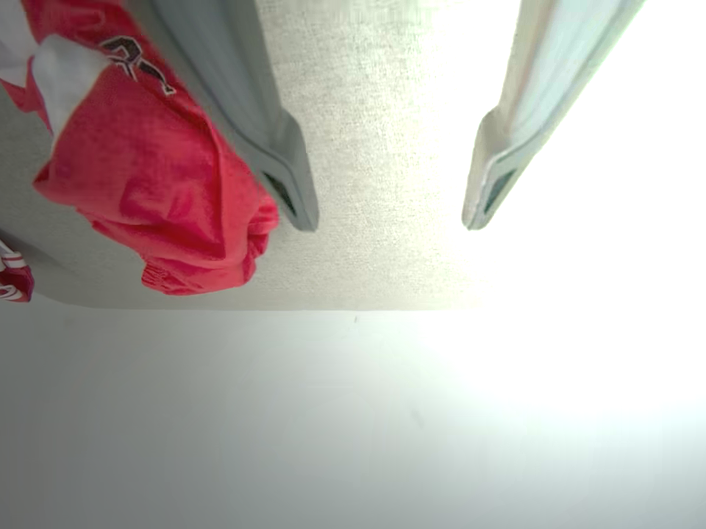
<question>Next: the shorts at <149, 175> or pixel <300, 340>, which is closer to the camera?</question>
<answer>The shorts at <149, 175></answer>
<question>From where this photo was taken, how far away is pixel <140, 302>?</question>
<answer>21.1 inches</answer>
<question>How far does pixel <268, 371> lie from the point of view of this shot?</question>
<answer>28.5 inches</answer>
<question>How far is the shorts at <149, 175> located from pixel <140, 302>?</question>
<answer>16.4 inches</answer>
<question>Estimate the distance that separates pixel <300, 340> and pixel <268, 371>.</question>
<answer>3.3 inches</answer>
